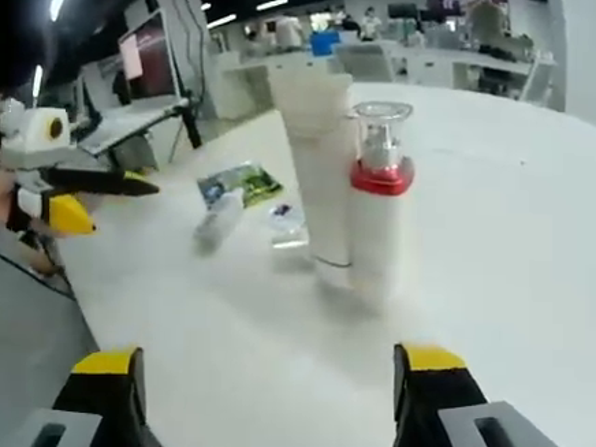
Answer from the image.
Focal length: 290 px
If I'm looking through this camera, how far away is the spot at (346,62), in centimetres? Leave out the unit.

184.8

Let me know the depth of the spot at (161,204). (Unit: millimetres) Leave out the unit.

478

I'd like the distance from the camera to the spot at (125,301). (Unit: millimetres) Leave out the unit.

291

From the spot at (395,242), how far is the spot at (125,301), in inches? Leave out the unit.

11.8

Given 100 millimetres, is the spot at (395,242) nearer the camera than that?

Nope.

